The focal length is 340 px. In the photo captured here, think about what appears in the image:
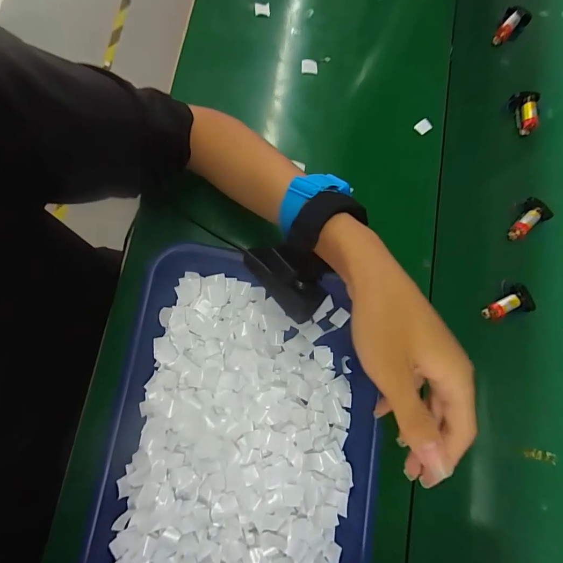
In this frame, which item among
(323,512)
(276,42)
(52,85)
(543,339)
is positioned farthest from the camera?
(543,339)

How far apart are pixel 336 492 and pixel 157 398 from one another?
0.645 feet

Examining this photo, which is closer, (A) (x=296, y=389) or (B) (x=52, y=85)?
(B) (x=52, y=85)

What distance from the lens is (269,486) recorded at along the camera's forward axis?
324mm

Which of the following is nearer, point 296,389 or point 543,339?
point 296,389

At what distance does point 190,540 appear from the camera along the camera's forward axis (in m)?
0.320

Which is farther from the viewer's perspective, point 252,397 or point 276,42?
point 276,42

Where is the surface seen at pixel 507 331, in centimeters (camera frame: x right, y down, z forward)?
(35.9, 8.0, 54.2)

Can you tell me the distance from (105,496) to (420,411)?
0.945 feet

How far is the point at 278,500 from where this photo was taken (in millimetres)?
324

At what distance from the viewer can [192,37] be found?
1.501ft

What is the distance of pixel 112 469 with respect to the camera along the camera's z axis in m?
0.314

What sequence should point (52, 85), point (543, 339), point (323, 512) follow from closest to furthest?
point (52, 85) < point (323, 512) < point (543, 339)

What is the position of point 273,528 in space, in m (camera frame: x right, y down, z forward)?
(-0.007, 0.234, 0.324)

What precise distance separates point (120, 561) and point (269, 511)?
140mm

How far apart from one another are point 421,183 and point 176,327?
0.467 m

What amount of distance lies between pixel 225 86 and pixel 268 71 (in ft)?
0.188

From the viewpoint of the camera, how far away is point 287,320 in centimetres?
36.9

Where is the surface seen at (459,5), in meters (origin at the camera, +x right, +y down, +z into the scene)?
(0.247, -0.383, 0.480)

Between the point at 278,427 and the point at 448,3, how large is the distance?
600 millimetres

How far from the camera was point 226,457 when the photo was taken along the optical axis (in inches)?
13.00

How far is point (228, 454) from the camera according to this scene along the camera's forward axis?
0.331 metres

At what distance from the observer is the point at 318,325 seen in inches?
14.66
